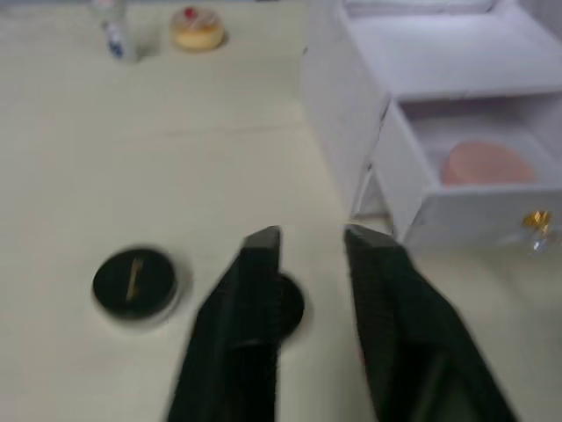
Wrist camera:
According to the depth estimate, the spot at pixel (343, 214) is 309 mm from the camera.
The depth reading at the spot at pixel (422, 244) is 217 mm.
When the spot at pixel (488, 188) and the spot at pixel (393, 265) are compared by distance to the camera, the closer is the spot at pixel (393, 265).
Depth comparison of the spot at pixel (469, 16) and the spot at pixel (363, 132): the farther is the spot at pixel (469, 16).
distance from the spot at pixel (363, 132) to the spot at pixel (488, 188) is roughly 98 mm
